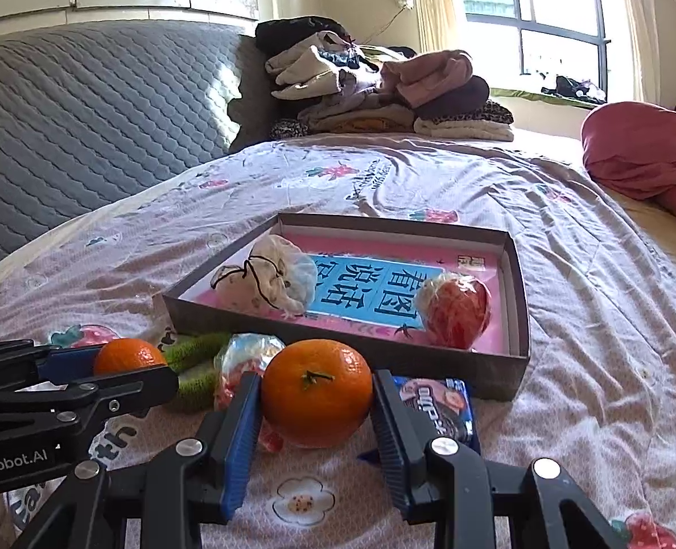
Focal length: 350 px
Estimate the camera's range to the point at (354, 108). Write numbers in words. One hundred thirty-one centimetres.
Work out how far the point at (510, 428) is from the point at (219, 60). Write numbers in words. One hundred forty-three centimetres.
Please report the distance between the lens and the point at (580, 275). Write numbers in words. Thirty-one centimetres.
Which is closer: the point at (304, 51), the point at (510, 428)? The point at (510, 428).
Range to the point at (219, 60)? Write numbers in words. One hundred eleven centimetres.
